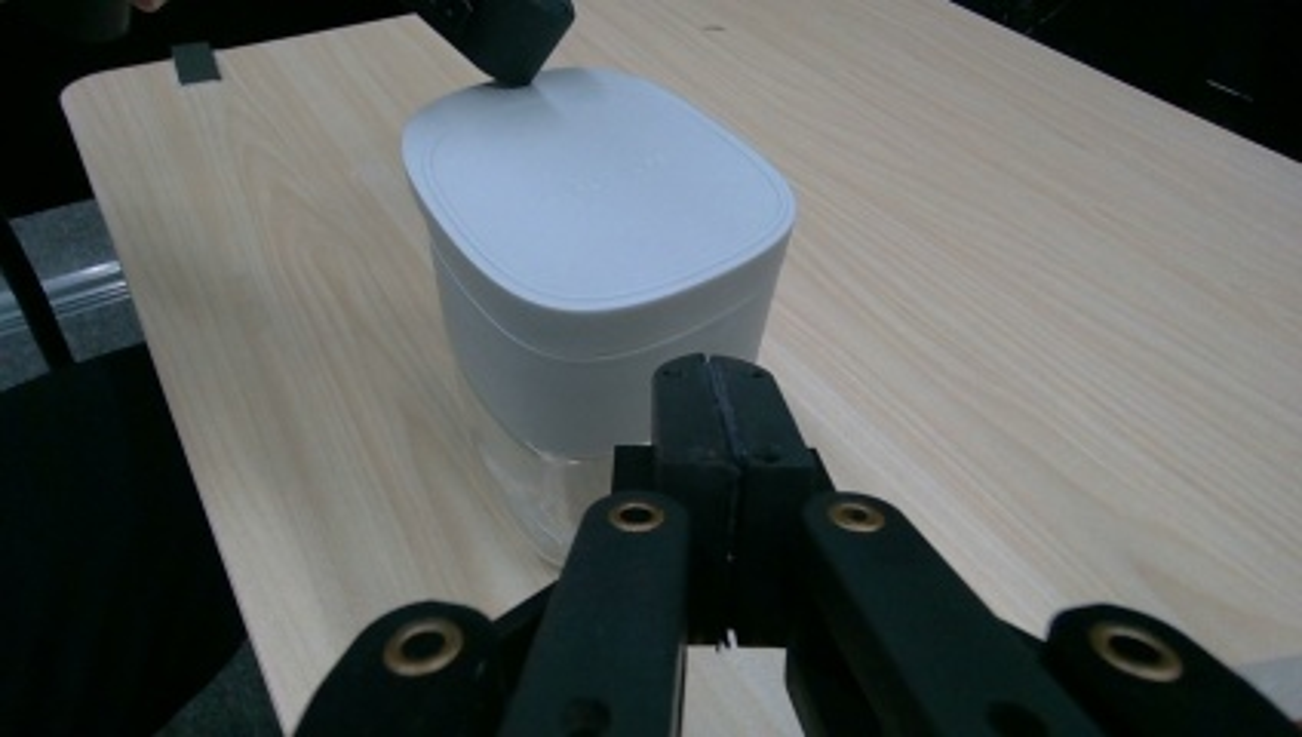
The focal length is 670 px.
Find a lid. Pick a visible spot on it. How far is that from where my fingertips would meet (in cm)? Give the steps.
Where the fingertips would meet: pixel (702, 406), depth ~ 11.2 cm
Lid: pixel (603, 204), depth ~ 14.0 cm
Ahead = object depth - fingertip depth = 14.0 - 11.2 = 2.8 cm
Right of the fingertips ~ -1.9 cm
Down from the fingertips ~ -4.1 cm
Distance = sqrt(ahead**2 + right**2 + down**2) = sqrt(2.8**2 + (-1.9)**2 + (-4.1)**2) = 5.3 cm
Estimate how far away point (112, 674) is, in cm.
28.4
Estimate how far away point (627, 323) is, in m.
0.13
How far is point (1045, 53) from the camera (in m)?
0.49
